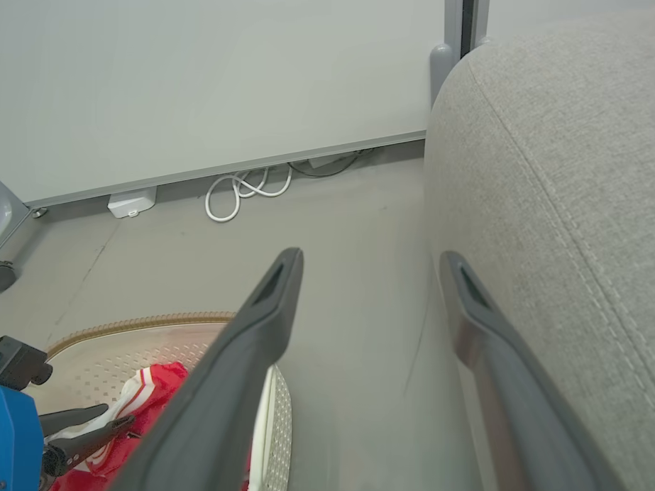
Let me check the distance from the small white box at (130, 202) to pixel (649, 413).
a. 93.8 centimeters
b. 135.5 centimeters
a. 93.8 centimeters

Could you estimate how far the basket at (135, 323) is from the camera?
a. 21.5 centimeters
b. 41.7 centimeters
b. 41.7 centimeters

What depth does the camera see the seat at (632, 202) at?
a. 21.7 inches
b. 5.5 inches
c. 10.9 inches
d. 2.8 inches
b. 5.5 inches

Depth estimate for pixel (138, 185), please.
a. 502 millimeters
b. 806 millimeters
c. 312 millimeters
b. 806 millimeters

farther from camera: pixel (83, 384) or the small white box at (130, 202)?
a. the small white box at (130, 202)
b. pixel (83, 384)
a. the small white box at (130, 202)

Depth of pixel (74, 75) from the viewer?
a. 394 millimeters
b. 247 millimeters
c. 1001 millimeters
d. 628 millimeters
d. 628 millimeters

